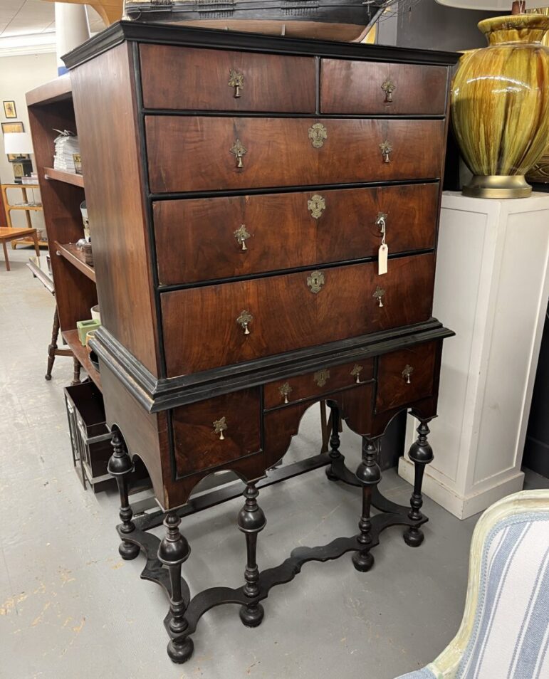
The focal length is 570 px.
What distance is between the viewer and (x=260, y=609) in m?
1.73

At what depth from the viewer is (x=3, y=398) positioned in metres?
3.24

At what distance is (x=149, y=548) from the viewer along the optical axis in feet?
6.26

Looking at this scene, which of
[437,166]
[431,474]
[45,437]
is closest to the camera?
[437,166]

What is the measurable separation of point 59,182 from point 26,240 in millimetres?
5246

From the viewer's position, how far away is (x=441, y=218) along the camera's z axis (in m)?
1.98

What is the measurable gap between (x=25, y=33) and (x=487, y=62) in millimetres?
6898

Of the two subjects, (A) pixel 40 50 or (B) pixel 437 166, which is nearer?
(B) pixel 437 166

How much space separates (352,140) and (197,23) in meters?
0.46

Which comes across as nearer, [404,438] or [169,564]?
[169,564]

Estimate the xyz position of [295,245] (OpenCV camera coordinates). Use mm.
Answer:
(52, -240, 1448)

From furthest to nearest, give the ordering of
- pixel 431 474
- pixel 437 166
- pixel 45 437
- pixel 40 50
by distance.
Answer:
pixel 40 50, pixel 45 437, pixel 431 474, pixel 437 166

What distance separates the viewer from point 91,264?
231cm

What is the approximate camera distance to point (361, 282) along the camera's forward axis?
160cm

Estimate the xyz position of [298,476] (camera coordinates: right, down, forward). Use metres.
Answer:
(0.11, 0.60, 2.48)

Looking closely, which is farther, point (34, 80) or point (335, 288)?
point (34, 80)

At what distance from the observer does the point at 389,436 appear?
8.08 feet

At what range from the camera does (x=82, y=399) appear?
247 centimetres

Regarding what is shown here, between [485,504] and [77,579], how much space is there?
5.00 ft

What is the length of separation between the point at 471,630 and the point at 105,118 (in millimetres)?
1321

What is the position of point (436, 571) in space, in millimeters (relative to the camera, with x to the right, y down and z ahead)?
(547, 786, 1929)

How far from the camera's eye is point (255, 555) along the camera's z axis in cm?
169

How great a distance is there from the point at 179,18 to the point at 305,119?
14.1 inches
